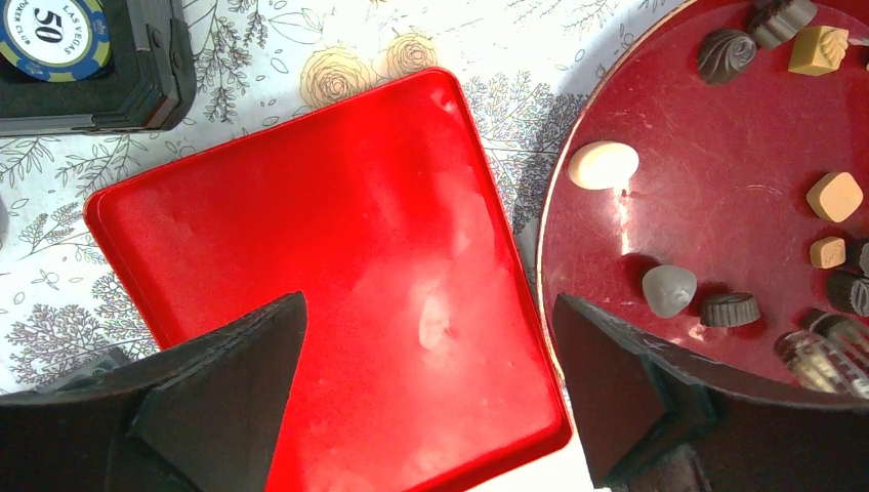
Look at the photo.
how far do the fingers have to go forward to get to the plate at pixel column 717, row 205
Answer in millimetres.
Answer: Close to 115mm.
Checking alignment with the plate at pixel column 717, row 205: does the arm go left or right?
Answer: Looks like right.
